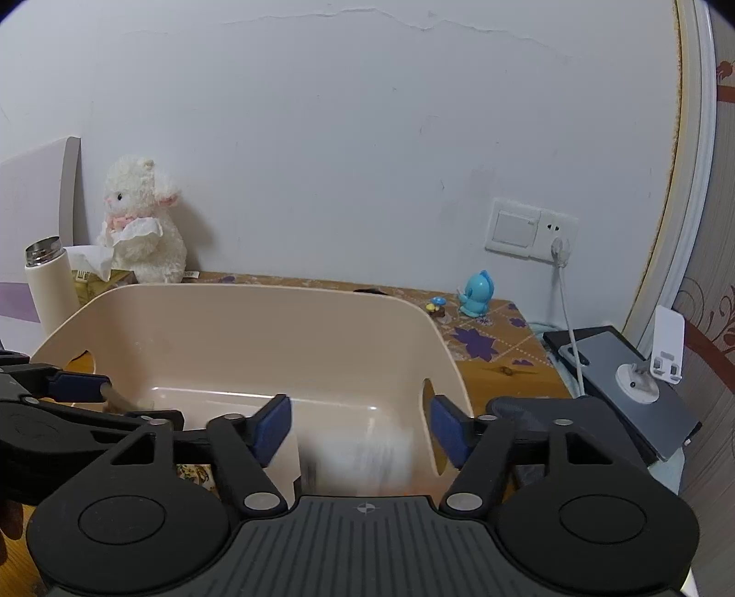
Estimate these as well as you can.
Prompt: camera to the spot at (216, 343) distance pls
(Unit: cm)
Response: It's about 30.0 centimeters away.

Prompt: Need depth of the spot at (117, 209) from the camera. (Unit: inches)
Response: 15.9 inches.

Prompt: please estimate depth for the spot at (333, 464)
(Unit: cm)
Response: It's about 27.4 centimeters away.

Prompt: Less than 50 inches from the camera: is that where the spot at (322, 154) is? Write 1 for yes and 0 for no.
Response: 1

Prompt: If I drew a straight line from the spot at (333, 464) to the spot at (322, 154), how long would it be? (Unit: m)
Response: Looks like 0.435 meters.

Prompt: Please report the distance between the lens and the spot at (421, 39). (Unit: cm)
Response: Close to 38.0 centimeters.

